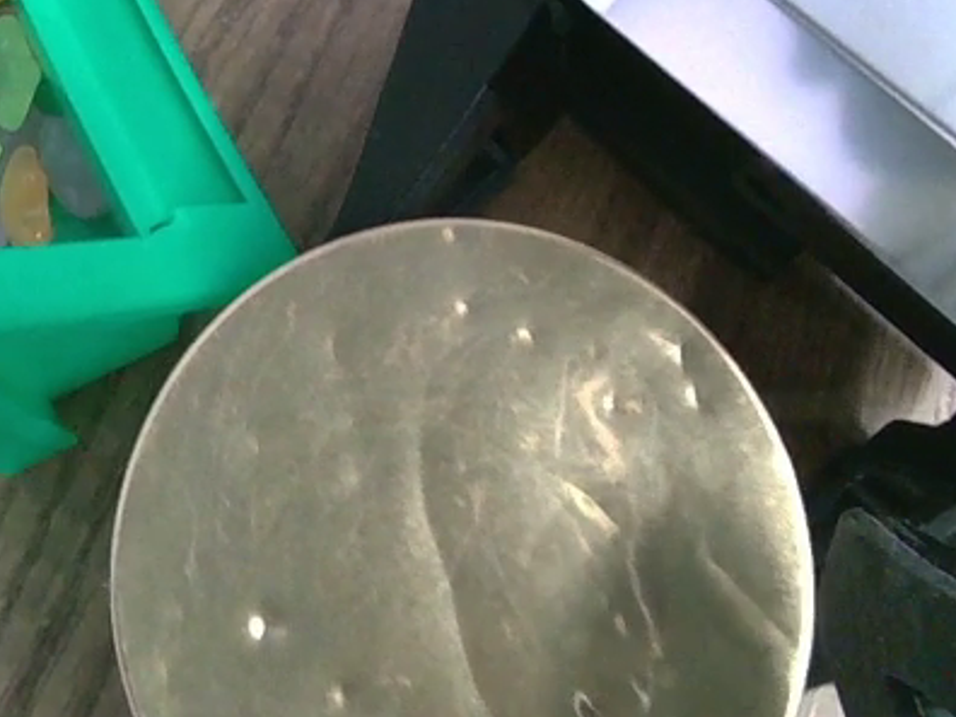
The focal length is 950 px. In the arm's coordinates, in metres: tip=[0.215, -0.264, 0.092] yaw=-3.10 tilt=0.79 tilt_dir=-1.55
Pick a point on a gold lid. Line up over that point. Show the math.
Gold lid: at (459, 529)
Where the gripper would land: (386, 581)
Gap right in the picture ~ 0.008 m
Gap up in the picture ~ 0.006 m
Picture right, in the arm's axes = (cos(yaw), sin(yaw)) = (cos(-3.10), sin(-3.10)) = (-0.999, -0.042)
Picture up, in the arm's axes = (-sin(yaw), cos(yaw)) = (0.042, -0.999)
Move = gap right * picture right + gap up * picture up = 0.008 * (-0.999, -0.042) + 0.006 * (0.042, -0.999) = (-0.008, -0.006) m
Target = tip + move = (0.215, -0.264) + (-0.008, -0.006) = (0.207, -0.270) m
Distance to move = sqrt((-0.008)**2 + (-0.006)**2) = 0.010 m
Lined up already (within 0.02 m)? 0.010 < 0.02, so yes
